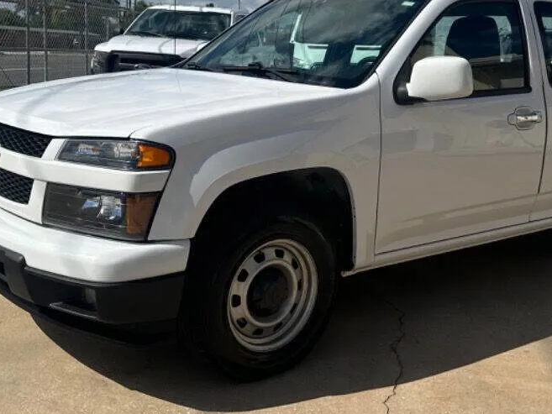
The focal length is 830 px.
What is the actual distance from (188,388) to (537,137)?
240 centimetres

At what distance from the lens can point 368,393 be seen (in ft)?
12.5

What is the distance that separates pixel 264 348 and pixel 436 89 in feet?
4.75

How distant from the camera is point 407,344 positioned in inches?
173

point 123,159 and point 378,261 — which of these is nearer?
point 123,159

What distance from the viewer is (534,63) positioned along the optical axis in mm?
4757

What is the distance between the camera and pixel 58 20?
13864 mm

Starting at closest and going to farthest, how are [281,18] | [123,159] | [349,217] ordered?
[123,159], [349,217], [281,18]

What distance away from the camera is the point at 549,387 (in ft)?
12.8

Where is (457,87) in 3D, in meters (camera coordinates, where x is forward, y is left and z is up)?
(3.88, -0.85, 0.56)

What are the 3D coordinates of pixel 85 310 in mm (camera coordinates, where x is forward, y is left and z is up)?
(3320, 750, -404)

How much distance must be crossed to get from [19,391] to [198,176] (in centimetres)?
129

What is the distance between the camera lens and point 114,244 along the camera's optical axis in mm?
3292

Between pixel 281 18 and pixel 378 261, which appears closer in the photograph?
pixel 378 261

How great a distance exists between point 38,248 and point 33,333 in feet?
3.76

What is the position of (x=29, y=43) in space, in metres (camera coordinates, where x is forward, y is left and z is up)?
(12.87, 3.82, 2.54)

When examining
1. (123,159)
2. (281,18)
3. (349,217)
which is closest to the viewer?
(123,159)

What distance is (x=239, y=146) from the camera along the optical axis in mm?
3475

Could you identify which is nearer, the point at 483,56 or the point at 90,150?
the point at 90,150

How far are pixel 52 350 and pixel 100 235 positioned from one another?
3.61 ft

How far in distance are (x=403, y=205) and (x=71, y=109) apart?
165cm

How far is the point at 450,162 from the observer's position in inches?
167

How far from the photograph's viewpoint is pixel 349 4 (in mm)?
4648
